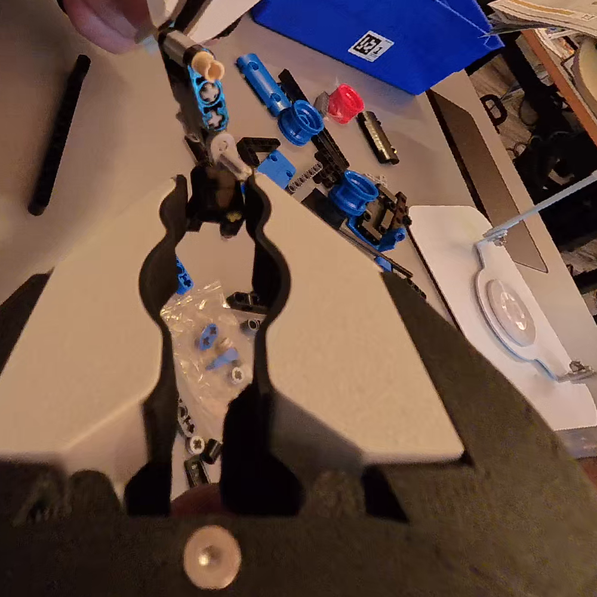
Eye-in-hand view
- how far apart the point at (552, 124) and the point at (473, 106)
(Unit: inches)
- About 52.3in.
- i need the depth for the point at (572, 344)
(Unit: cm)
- 56.5cm.
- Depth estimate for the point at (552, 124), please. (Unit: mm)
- Roughly 1838mm.
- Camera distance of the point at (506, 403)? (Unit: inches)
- Depth: 3.1in.
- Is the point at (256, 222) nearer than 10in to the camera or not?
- yes
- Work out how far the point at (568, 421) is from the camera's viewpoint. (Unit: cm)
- Around 47.1cm.
